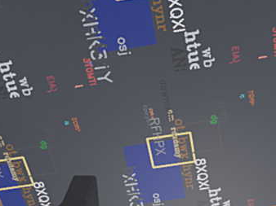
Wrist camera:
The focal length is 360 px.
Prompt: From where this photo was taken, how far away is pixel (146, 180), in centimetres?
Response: 16 cm.

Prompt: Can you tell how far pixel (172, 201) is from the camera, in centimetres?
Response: 17 cm.

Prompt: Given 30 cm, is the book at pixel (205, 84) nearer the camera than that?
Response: Yes.

